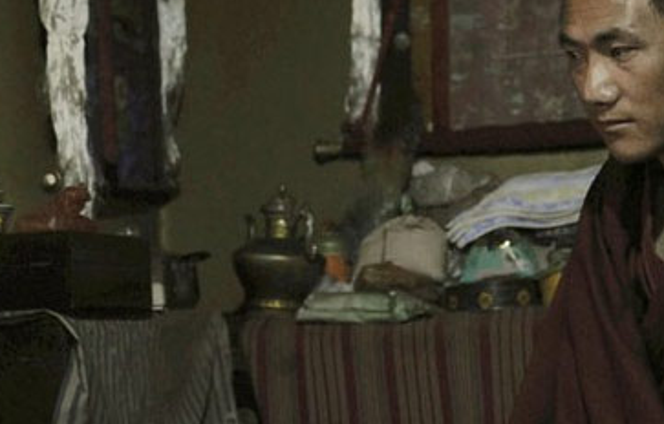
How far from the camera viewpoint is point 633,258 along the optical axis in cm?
199

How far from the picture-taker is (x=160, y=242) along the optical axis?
13.1ft

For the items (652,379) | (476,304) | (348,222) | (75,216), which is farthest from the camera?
(348,222)

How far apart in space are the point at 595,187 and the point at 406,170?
1.67 m

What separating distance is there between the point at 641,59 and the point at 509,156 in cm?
185

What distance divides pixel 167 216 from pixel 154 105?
501 millimetres

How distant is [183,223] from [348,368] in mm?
1270

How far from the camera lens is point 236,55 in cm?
406

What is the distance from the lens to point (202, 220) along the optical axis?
4.05 m

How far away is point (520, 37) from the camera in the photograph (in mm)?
3667

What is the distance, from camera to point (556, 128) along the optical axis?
11.8ft

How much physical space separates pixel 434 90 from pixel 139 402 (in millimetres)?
1670

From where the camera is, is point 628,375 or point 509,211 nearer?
point 628,375

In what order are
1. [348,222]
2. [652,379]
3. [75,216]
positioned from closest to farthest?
1. [652,379]
2. [75,216]
3. [348,222]

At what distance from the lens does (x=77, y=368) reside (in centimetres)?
222

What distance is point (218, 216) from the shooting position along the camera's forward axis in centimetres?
404

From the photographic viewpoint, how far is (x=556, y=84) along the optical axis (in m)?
3.61

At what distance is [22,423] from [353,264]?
150cm

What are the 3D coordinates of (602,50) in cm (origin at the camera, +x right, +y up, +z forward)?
(43, 26, 187)

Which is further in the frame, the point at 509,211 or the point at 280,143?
the point at 280,143

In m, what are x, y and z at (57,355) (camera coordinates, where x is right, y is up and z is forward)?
(-0.55, -0.29, 2.22)

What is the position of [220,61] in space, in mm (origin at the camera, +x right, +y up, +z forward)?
(-406, 544, 4083)
